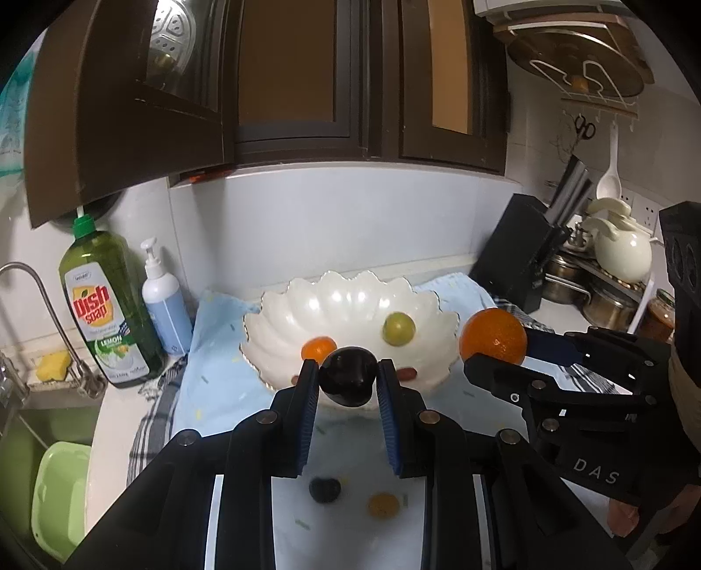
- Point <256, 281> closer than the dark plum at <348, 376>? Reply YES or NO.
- NO.
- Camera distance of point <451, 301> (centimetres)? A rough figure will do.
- 49 cm.
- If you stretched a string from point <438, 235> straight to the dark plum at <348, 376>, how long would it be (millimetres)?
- 492 mm.
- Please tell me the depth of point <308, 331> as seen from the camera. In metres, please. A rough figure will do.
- 0.42 m.
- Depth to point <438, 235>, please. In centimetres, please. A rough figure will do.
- 53 cm.
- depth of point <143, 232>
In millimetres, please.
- 313 mm.
